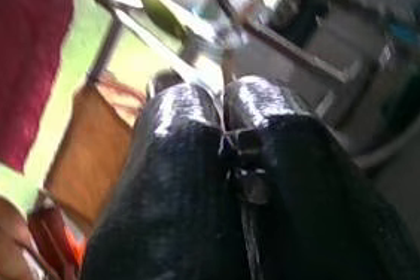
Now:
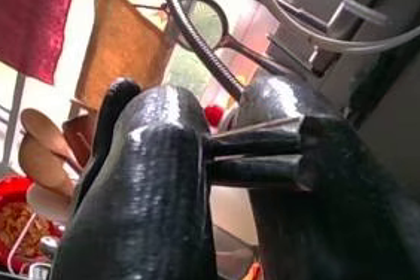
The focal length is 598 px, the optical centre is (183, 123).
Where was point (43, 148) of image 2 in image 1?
[6, 235]
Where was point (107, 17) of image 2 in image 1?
[84, 113]
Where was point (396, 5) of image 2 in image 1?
[360, 128]
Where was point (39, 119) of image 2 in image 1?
[4, 206]
